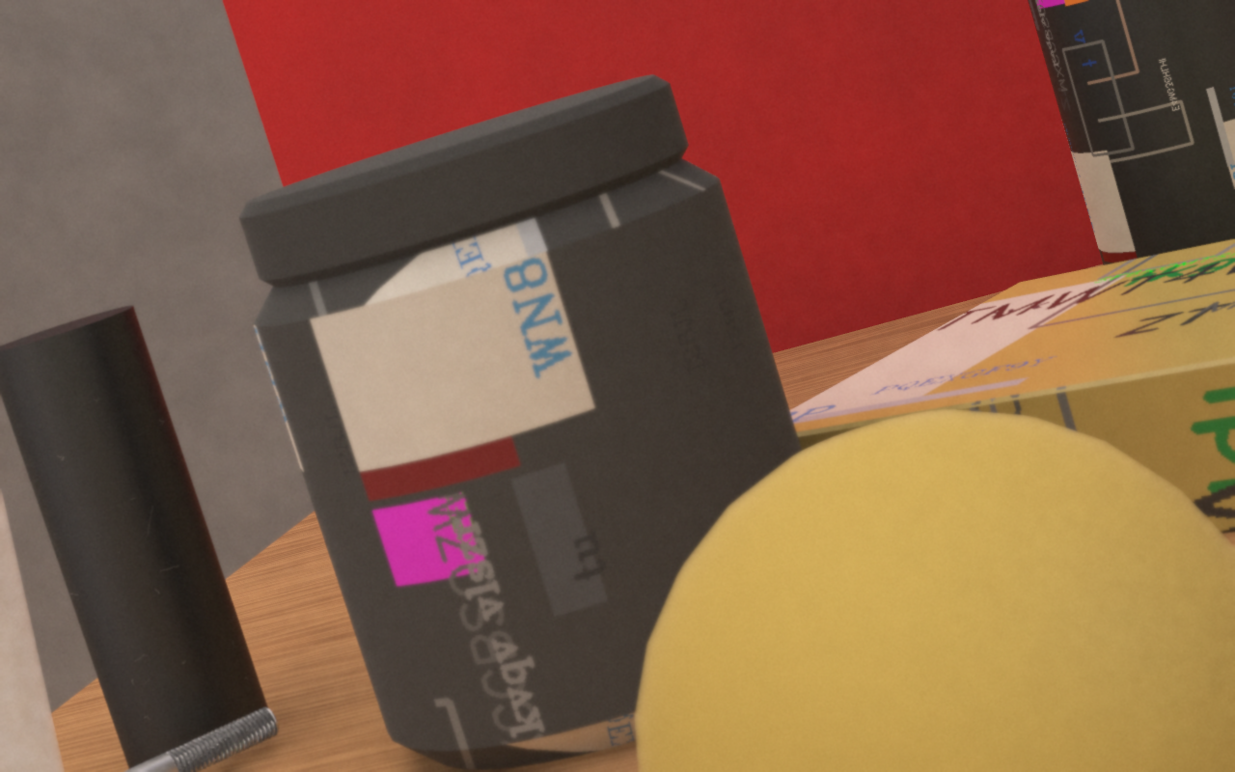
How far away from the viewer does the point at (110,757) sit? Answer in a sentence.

It's 56.5 cm away.

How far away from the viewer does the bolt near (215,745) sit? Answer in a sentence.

It's 52.0 cm away.

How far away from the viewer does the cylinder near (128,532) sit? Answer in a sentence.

It's 53.0 cm away.

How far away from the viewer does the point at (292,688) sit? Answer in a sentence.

It's 57.6 cm away.

